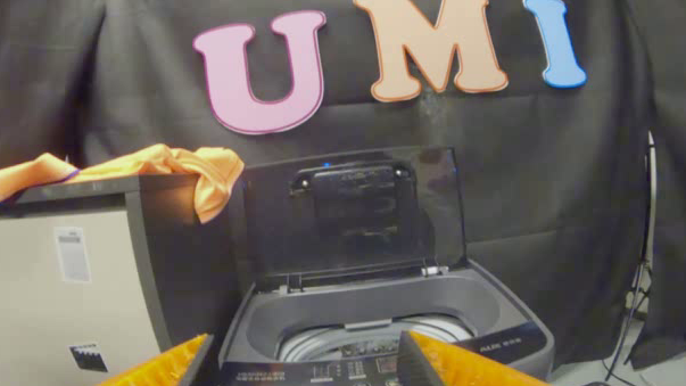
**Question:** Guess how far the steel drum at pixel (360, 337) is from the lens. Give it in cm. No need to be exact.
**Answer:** 56 cm.

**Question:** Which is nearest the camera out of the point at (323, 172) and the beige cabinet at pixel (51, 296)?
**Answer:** the beige cabinet at pixel (51, 296)

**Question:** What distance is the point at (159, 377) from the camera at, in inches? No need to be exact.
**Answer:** It's 4 in away.

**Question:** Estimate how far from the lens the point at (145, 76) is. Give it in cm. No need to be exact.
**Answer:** Around 81 cm.

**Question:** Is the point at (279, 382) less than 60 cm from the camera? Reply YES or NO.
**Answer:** YES

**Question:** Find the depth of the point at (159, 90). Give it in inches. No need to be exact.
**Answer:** About 32 in from the camera.

